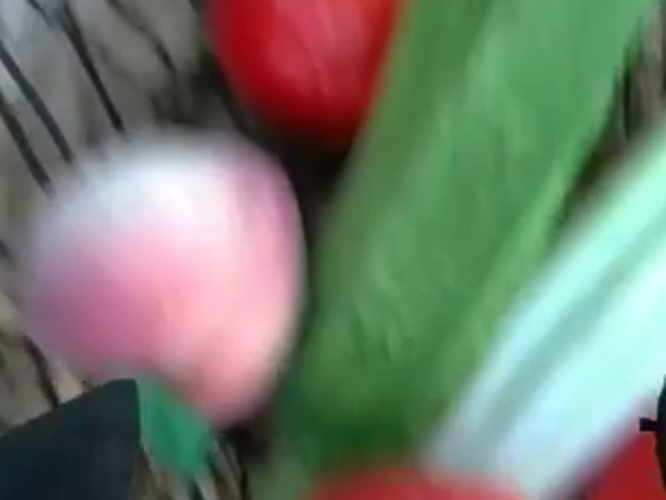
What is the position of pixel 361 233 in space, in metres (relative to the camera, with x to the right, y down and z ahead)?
(0.007, -0.004, 0.177)

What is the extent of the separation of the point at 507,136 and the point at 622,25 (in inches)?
1.32

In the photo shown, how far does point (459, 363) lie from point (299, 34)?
3.99 inches

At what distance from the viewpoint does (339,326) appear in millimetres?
180

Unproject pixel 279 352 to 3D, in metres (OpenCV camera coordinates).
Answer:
(-0.014, 0.027, 0.183)

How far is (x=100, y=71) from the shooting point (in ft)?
0.847

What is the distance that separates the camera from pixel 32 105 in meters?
0.256

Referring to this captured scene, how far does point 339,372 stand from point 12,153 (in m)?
0.148

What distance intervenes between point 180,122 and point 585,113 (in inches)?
5.75

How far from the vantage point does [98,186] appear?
0.178m

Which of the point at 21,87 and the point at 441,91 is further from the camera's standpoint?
the point at 21,87

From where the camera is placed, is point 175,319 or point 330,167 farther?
point 330,167

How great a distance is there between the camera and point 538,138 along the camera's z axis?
0.540 feet

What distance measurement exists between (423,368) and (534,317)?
0.030 meters

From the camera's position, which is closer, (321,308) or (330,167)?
(321,308)

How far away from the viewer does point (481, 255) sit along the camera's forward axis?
17.1 centimetres

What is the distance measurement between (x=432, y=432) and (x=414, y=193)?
0.205 ft

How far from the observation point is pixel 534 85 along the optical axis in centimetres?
16.2

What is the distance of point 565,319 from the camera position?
0.571ft

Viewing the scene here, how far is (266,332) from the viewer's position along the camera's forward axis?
17.8 cm

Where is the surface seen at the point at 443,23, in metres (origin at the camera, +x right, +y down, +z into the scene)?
(0.026, -0.052, 0.169)
